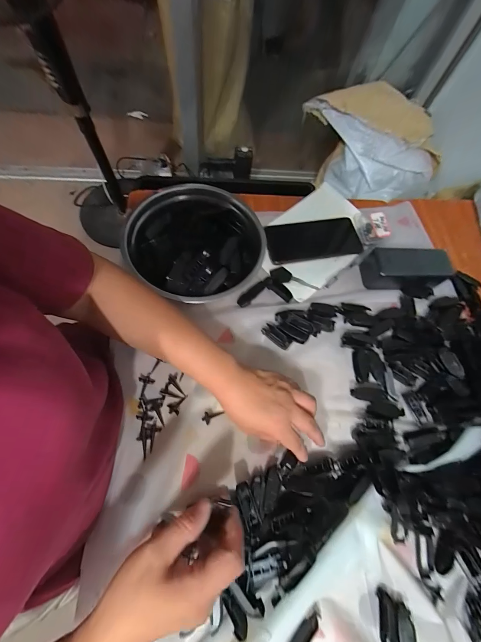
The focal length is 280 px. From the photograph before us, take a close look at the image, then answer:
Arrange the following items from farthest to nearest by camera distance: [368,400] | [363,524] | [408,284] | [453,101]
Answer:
[453,101] > [408,284] > [368,400] > [363,524]

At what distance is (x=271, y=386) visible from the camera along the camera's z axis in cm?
31.9

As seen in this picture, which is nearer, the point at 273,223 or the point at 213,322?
the point at 213,322

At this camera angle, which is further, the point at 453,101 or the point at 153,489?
the point at 453,101

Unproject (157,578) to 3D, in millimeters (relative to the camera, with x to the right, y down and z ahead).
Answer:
(-60, 186, 198)

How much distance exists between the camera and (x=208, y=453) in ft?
1.158

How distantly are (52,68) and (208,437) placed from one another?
0.881m

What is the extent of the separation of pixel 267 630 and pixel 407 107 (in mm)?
1205

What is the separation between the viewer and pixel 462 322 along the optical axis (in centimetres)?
43.2

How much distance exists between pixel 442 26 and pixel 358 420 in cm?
121.4

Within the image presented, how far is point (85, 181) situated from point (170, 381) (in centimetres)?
114.3

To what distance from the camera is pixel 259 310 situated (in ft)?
1.387

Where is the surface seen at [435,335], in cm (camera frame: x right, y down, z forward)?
(29.5, 2.3, 41.6)

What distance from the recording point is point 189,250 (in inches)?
15.71

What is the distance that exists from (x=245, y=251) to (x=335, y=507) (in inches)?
13.64

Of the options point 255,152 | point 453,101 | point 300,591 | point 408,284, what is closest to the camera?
point 300,591

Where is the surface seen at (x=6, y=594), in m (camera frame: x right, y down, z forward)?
(-0.137, 0.160, 0.161)

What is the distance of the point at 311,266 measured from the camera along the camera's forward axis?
462mm

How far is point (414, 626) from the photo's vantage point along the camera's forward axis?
297mm

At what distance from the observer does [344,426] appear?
0.382m

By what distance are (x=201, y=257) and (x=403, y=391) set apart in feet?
1.159

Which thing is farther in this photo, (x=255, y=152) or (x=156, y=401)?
(x=255, y=152)

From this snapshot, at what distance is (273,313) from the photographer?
422 mm
